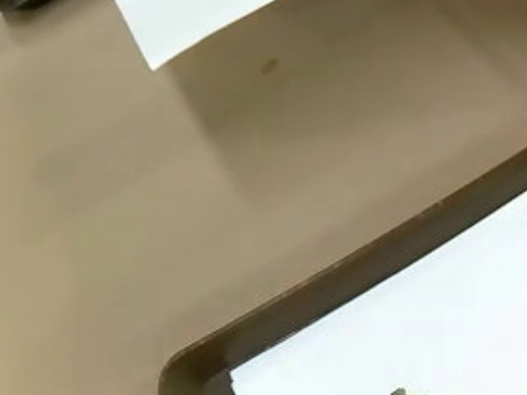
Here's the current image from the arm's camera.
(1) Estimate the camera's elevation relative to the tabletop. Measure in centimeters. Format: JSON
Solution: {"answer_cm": 46.0}
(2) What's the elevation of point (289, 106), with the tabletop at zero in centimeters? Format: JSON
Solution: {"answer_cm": 0.0}
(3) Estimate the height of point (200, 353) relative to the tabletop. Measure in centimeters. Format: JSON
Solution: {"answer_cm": 2.8}
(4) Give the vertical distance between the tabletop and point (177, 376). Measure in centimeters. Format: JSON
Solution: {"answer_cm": 2.7}
